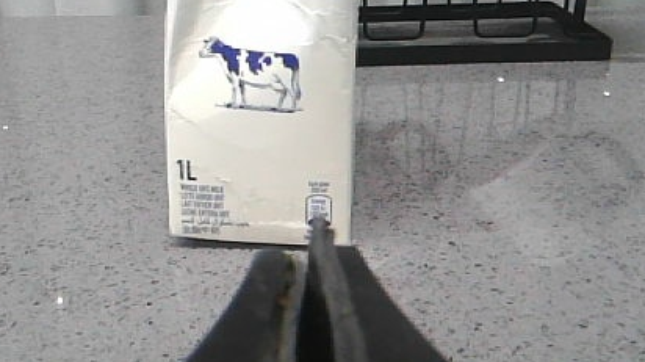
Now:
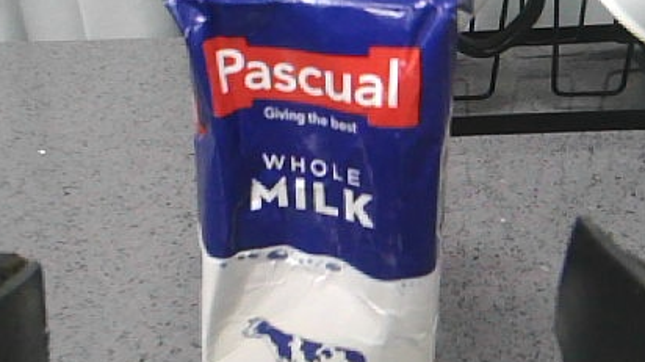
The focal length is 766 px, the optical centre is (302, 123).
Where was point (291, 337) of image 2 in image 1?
[239, 51]
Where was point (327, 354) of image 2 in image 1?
[268, 62]
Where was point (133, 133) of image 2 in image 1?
[101, 66]
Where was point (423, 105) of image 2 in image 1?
out of view
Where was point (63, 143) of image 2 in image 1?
[36, 71]
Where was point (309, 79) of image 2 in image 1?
out of view
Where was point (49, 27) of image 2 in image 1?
[22, 6]
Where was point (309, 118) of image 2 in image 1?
out of view
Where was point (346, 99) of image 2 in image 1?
out of view
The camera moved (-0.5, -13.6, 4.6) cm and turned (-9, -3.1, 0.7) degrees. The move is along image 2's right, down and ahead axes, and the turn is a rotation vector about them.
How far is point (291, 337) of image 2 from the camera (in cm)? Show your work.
Same point in image 1: (239, 51)
Lens distortion: small
With the camera's turn undone = (239, 51) rotated by (9, 3.1, -0.7) degrees = (278, -72)
Parallax in y = -72 − 337 = -409 px
Pixels from centre = -72 − 123 = -195 px
Depth = (focal length × move down − pixels from centre × move ahead) / parallax = (766 × (-13.6) − (-195) × 4.6) / (-409) = (-10417.6 − (-897)) / (-409) = -9520.6 / (-409) = 23.3 cm
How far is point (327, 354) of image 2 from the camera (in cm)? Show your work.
Same point in image 1: (268, 62)
Lens distortion: small
With the camera's turn undone = (268, 62) rotated by (9, 3.1, -0.7) degrees = (308, -61)
Parallax in y = -61 − 354 = -415 px
Pixels from centre = -61 − 123 = -184 px
Depth = (focal length × move down − pixels from centre × move ahead) / parallax = (766 × (-13.6) − (-184) × 4.6) / (-415) = (-10417.6 − (-846.4)) / (-415) = -9571.2 / (-415) = 23.1 cm
